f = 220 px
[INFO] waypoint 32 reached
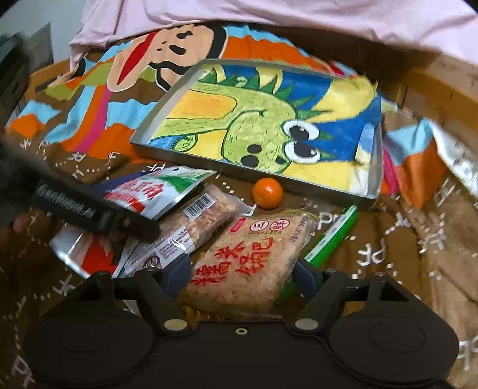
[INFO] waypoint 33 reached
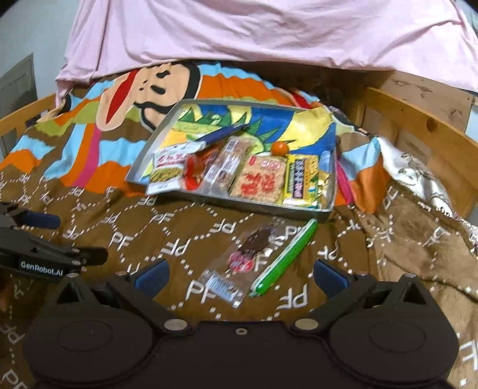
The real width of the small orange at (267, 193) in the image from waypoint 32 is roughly 3.5 cm.
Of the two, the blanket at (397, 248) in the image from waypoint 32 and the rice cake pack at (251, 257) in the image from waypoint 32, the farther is the blanket.
